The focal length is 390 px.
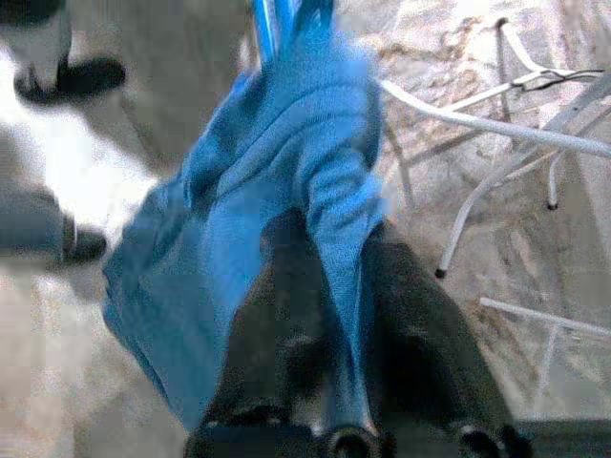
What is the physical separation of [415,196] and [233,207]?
3.242 ft

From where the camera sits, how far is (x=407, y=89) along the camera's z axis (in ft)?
3.430

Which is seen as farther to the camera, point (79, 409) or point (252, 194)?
point (79, 409)

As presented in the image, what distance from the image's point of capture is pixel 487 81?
45.26 inches

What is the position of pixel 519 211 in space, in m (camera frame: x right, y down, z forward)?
(0.661, -0.041, 1.194)

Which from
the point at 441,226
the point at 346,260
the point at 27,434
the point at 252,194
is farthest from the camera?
the point at 441,226

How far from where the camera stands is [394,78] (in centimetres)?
103.1

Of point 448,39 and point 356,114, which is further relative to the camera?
point 448,39

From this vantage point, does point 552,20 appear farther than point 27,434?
Yes

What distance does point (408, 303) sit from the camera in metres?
0.062

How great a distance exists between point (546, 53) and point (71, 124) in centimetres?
138.0

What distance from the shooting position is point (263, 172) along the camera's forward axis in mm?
101

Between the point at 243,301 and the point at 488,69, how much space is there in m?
1.310

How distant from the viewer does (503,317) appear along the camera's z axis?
1.158m

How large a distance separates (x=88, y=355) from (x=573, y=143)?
0.972 metres

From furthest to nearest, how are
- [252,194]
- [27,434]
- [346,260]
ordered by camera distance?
[27,434] → [252,194] → [346,260]

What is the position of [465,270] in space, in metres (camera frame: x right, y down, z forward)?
(0.455, 0.131, 1.106)

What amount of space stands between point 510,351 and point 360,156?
4.295 ft

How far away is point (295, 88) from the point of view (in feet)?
0.282

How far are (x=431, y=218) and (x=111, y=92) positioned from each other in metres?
0.829

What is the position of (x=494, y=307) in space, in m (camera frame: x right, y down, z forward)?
(0.554, 0.245, 1.139)

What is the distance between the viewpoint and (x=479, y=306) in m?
1.123

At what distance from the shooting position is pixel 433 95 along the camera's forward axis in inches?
42.39
